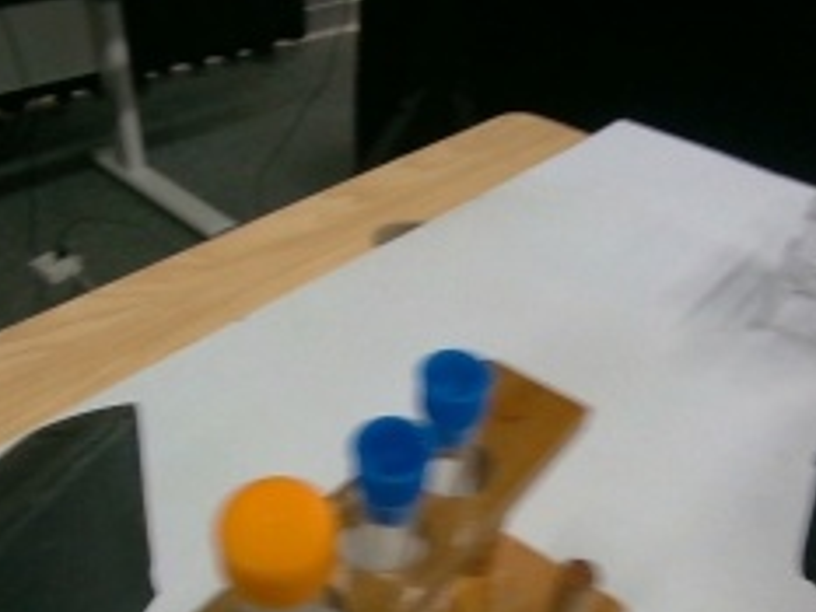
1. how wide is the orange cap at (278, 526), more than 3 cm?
no
